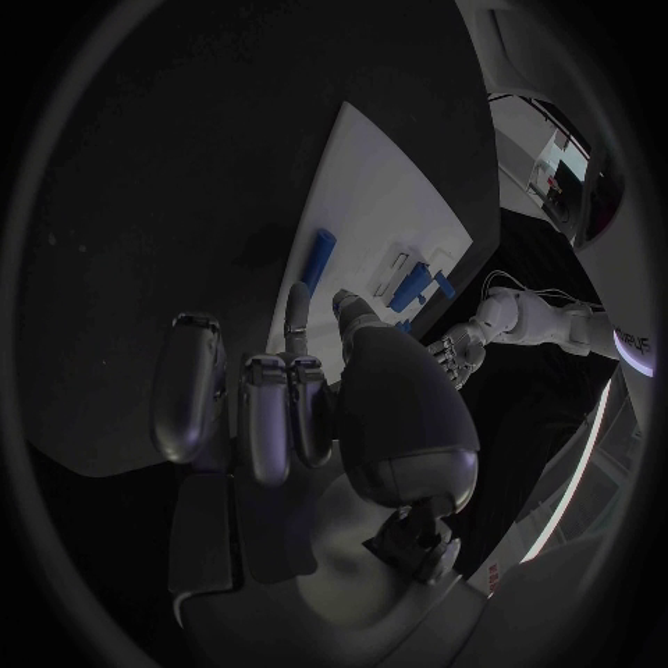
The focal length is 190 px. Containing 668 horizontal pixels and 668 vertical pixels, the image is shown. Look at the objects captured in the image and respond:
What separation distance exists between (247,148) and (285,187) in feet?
0.104

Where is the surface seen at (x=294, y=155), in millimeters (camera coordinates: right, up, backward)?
(-20, 81, -88)

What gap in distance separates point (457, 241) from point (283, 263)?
30.7 cm

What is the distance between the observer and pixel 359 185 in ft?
0.392

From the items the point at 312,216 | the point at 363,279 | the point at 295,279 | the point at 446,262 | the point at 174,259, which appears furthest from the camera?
the point at 446,262

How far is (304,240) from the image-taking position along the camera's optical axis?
0.428 ft

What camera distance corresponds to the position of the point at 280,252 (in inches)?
5.19

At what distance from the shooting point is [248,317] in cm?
16.0

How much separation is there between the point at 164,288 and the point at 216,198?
0.061 meters

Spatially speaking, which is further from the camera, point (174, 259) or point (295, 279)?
point (295, 279)

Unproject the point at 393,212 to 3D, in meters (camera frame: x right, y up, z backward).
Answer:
(0.059, 0.090, -0.154)

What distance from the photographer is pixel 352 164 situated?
0.105 meters

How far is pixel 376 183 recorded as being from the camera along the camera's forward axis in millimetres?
124

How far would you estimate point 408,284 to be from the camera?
0.723 ft

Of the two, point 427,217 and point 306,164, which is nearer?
point 306,164

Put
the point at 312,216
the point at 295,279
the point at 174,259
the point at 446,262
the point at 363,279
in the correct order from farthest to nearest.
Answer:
the point at 446,262, the point at 363,279, the point at 295,279, the point at 312,216, the point at 174,259

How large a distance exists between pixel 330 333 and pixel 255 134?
19.5cm

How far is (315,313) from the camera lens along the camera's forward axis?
203 mm

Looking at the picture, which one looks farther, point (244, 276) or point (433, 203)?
point (433, 203)

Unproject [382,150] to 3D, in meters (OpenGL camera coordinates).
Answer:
(0.037, 0.103, -0.106)

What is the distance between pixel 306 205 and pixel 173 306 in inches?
4.38

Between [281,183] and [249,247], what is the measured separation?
0.040 metres

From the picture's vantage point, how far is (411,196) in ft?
0.496
